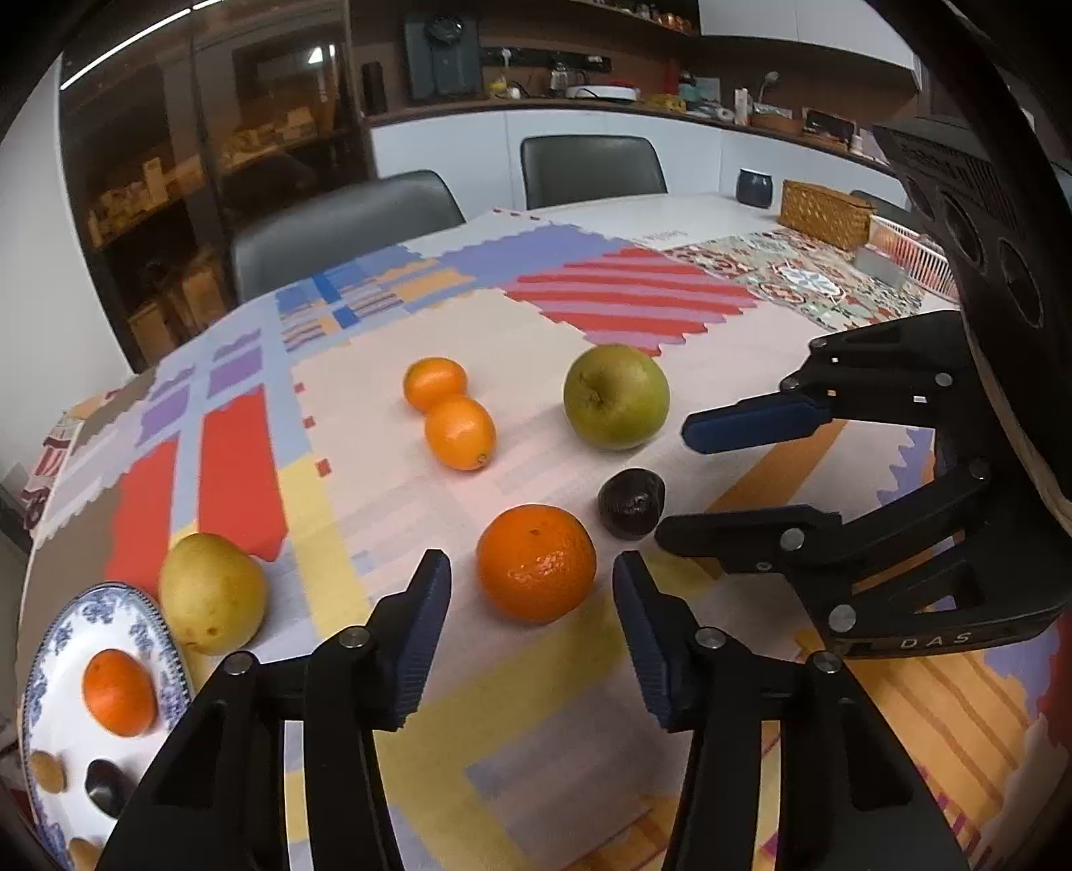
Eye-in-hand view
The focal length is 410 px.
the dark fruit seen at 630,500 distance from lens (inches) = 5.8
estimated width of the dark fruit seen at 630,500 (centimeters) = 2.5
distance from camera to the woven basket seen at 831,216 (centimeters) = 48.1
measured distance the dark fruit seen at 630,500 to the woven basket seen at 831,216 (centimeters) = 73.2
